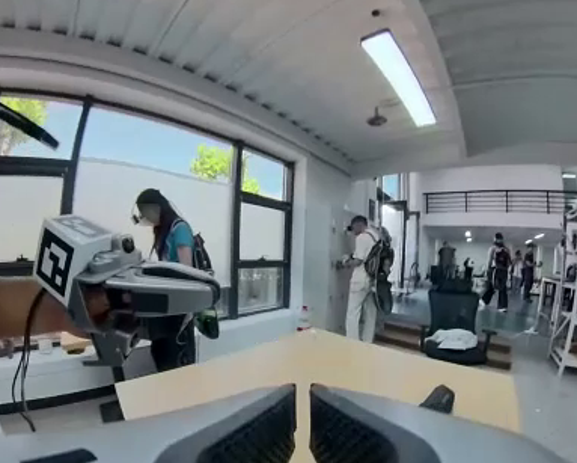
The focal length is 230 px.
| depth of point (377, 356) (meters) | 0.82 |
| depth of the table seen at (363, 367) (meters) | 0.74 |
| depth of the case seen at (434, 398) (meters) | 0.41 |
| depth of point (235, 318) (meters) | 2.55 |
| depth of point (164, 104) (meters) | 1.90 |
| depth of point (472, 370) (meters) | 0.62 |
